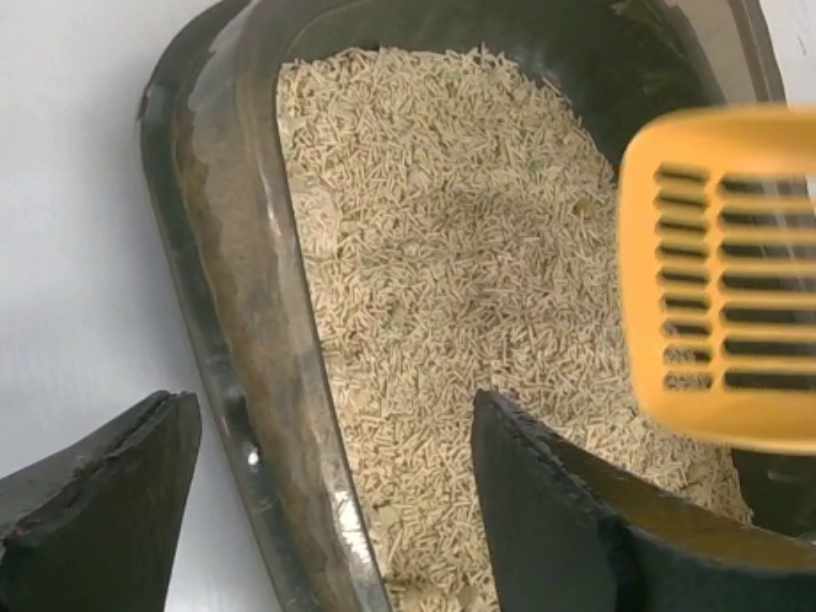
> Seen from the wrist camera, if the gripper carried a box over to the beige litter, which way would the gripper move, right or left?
Right.
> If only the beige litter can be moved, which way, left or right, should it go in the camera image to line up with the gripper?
Left.
